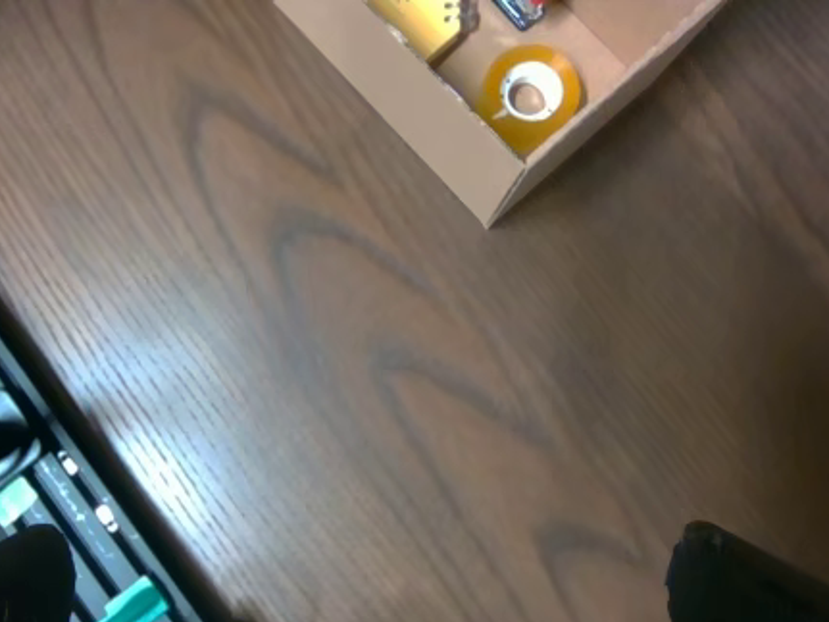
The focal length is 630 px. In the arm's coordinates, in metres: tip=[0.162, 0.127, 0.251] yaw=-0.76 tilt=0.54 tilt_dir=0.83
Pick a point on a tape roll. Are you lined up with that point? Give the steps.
Tape roll: pixel (527, 106)
Where the gripper would land: (368, 456)
Gap right in the image ≈ 0.093 m
Gap up in the image ≈ 0.203 m
Image right, in the arm's axes = (cos(yaw), sin(yaw)) = (cos(-0.76), sin(-0.76)) = (0.725, -0.689)
Image up, in the arm's axes = (-sin(yaw), cos(yaw)) = (0.689, 0.725)
Move = gap right × image right + gap up × image up = 0.093 × (0.725, -0.689) + 0.203 × (0.689, 0.725) = (0.207, 0.083) m
Target = tip + move = (0.162, 0.127) + (0.207, 0.083) = (0.369, 0.210) m
Length of the move = √(0.207² + 0.083²) = 0.223 m
Lined up (within 0.02 m)? 0.223 ≥ 0.02, so no
